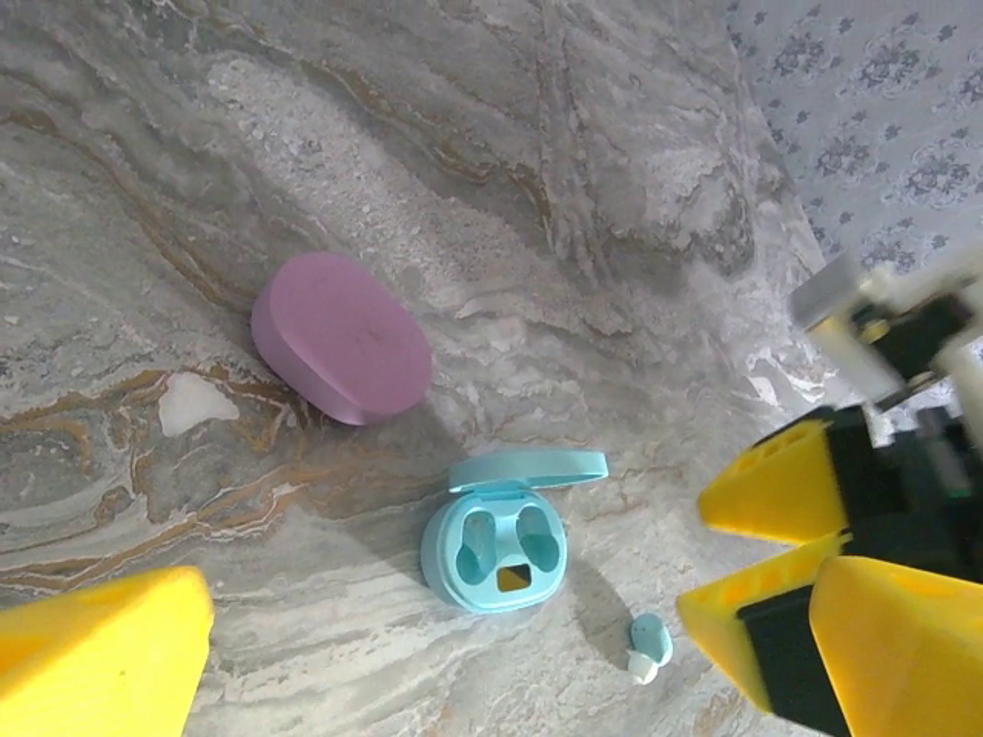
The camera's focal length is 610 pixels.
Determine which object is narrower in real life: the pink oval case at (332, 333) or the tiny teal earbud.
the tiny teal earbud
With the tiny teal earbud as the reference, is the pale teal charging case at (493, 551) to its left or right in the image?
left
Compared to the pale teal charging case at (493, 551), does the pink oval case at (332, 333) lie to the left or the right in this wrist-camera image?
left
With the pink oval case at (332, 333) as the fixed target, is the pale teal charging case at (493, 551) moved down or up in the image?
up
